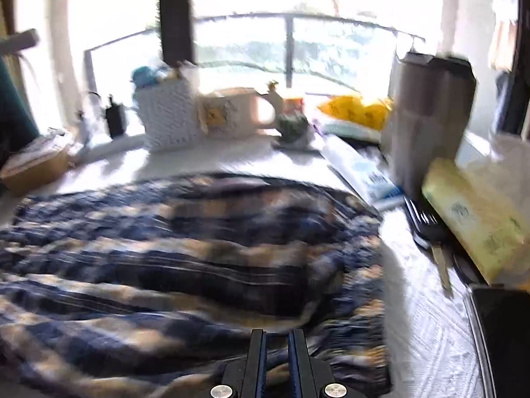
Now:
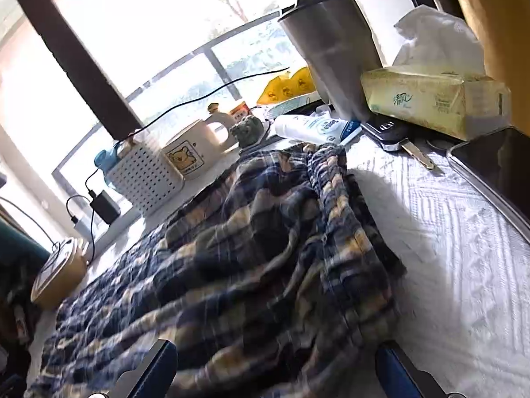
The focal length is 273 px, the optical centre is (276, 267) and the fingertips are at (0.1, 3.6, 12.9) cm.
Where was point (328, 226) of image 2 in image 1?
[352, 321]
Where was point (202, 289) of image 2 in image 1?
[193, 299]
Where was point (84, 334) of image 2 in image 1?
[39, 253]
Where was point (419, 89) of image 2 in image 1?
[481, 217]
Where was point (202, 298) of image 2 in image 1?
[192, 312]
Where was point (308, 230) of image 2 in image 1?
[326, 308]
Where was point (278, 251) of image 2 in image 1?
[290, 312]
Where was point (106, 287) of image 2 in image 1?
[81, 214]
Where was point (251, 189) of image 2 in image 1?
[288, 228]
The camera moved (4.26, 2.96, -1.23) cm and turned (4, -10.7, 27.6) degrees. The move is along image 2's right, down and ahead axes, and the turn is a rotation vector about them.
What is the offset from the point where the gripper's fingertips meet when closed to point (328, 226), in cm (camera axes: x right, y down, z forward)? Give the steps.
Same point in image 1: (352, 321)
Lens distortion: small
With the camera's turn undone = (352, 321) rotated by (-4, 10.7, -27.6) degrees = (433, 287)
Disparity in x = 433 - 328 = 105 px
Pixels from centre = 433 - 276 = 157 px
Depth = (focal length * move right - pixels from centre * move ahead) / disparity = (273 * 4.26 - 157 * (-1.23)) / 105 = (1162.98 - (-193.11)) / 105 = 1356.09 / 105 = 12.9 cm
Right of the camera = (x - centre x) * depth / focal length = (328 - 276) * 12.9 / 273 = 2.5 cm
Down from the camera = (y - centre y) * depth / focal length = (226 - 267) * 12.9 / 273 = -1.9 cm
Offset = (right, down, depth) - fingertips = (2.5, -1.9, 12.9) - (0.1, 3.6, 12.9) = (2.4, -5.5, 0.0) cm
Is that point where the fingertips would close? no
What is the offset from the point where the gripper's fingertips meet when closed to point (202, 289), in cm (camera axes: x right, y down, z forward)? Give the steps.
Same point in image 1: (193, 299)
Lens distortion: small
With the camera's turn undone = (193, 299) rotated by (-4, 10.7, -27.6) degrees = (272, 339)
Disparity in x = 272 - 202 = 70 px
Pixels from centre = 272 - 276 = -4 px
Depth = (focal length * move right - pixels from centre * move ahead) / disparity = (273 * 4.26 - (-4) * (-1.23)) / 70 = (1162.98 - 4.92) / 70 = 1158.06 / 70 = 16.5 cm
Right of the camera: about -4.7 cm
Down from the camera: about 1.3 cm
Offset = (right, down, depth) - fingertips = (-4.7, 1.3, 16.5) - (0.1, 3.6, 12.9) = (-4.8, -2.3, 3.6) cm
Is that point where the fingertips would close? no
